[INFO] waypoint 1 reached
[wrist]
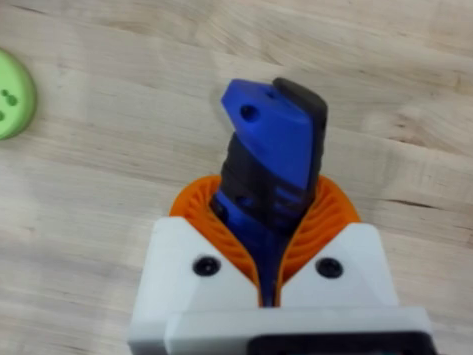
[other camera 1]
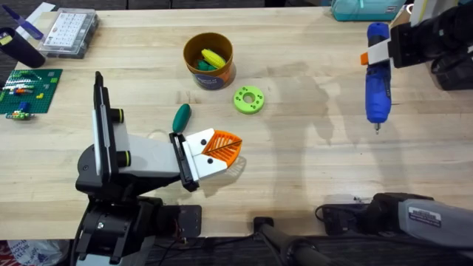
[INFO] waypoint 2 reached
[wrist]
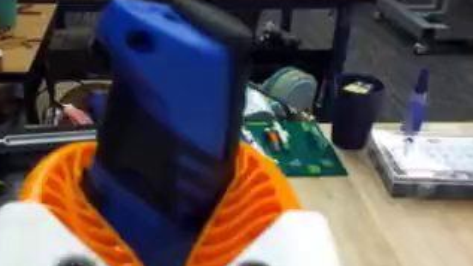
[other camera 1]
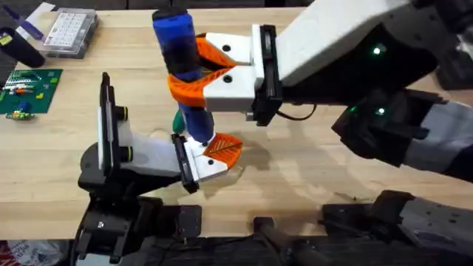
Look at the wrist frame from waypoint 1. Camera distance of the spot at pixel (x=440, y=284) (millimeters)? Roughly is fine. around 380 millimetres
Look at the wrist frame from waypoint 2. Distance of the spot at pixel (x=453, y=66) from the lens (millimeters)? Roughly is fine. around 3716 millimetres
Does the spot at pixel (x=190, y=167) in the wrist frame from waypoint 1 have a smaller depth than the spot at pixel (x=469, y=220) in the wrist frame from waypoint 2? yes
